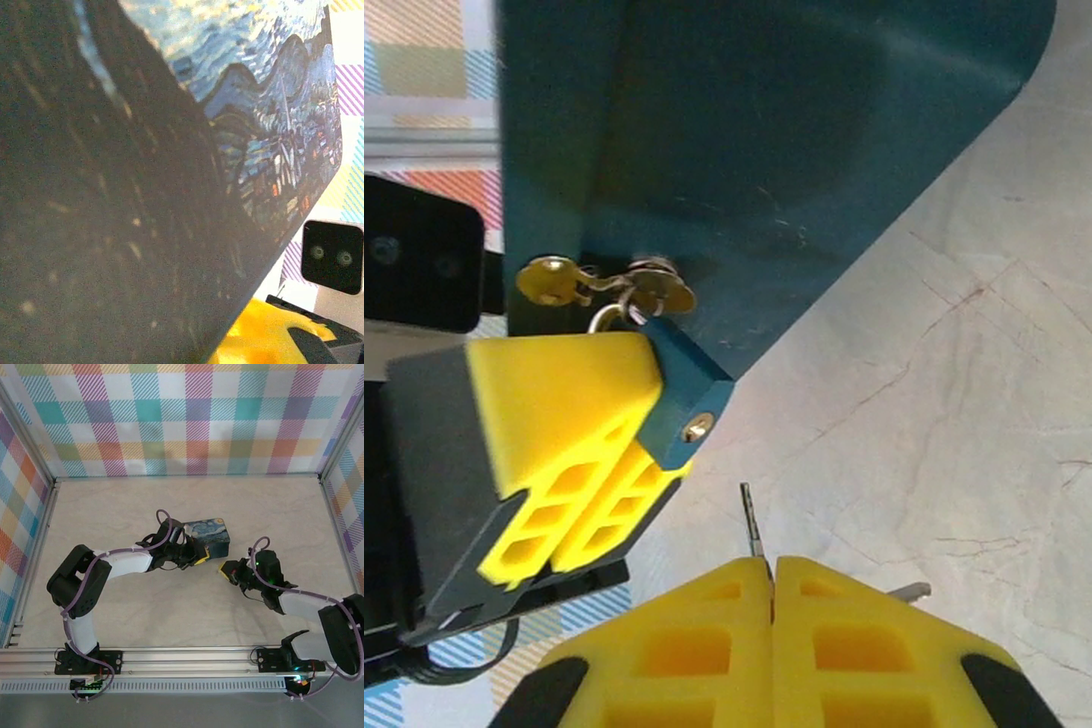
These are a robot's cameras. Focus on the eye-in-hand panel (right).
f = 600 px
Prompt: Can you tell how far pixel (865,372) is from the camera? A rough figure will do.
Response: The depth is 19 cm.

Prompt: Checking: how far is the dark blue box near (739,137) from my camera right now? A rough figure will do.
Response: 10 cm or so.

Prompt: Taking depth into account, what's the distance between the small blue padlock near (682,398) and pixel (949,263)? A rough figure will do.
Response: Approximately 8 cm.

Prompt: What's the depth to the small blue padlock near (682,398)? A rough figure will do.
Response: About 12 cm.

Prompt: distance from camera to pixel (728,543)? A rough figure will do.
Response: Its depth is about 34 cm.

